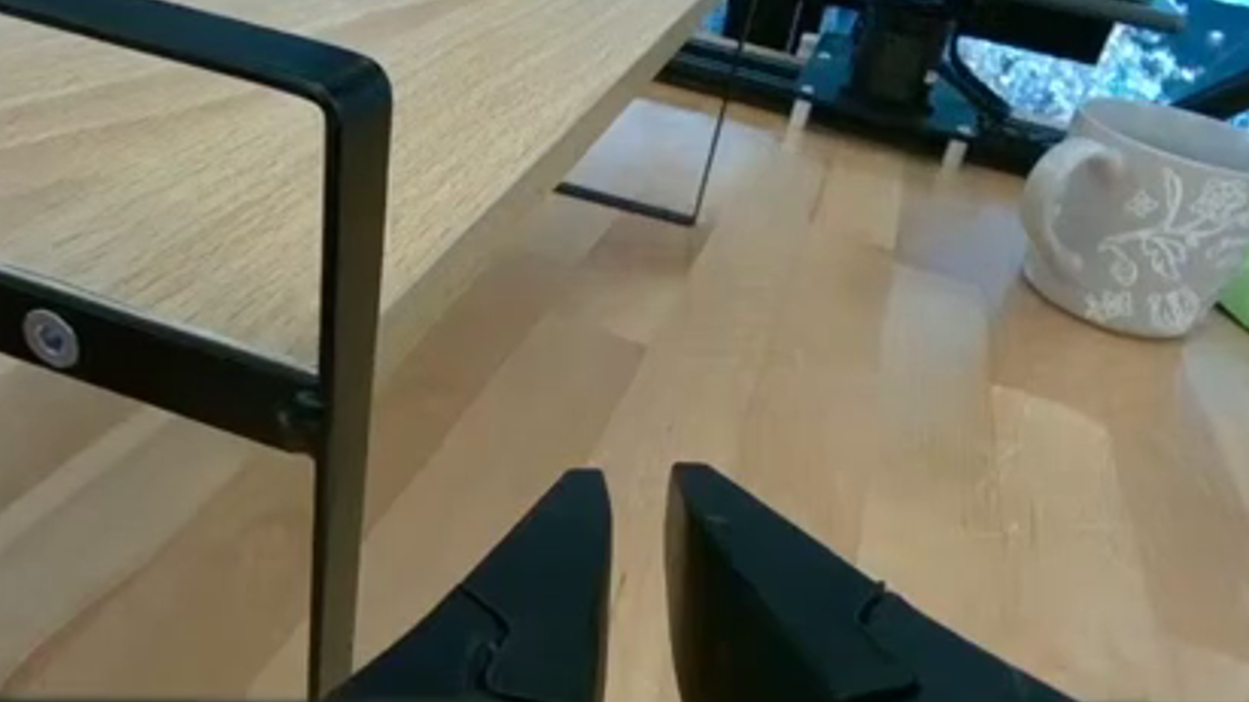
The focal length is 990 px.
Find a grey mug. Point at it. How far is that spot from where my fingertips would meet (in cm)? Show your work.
Where the fingertips would meet: pixel (638, 520), depth: about 11.0 cm
Grey mug: pixel (1162, 186), depth: about 45.9 cm
Forward = object depth - fingertip depth = 45.9 - 11.0 = 34.9 cm
Right of the fingertips: about 27.9 cm
Down from the fingertips: about -9.5 cm
Straight-line distance = sqrt(forward^2 + right^2 + down^2) = sqrt(34.9^2 + 27.9^2 + (-9.5)^2) = 45.7 cm
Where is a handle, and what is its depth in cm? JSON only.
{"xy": [1080, 153], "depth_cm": 48.1}
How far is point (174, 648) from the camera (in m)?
0.260
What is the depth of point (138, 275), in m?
0.124
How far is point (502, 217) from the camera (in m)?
0.173
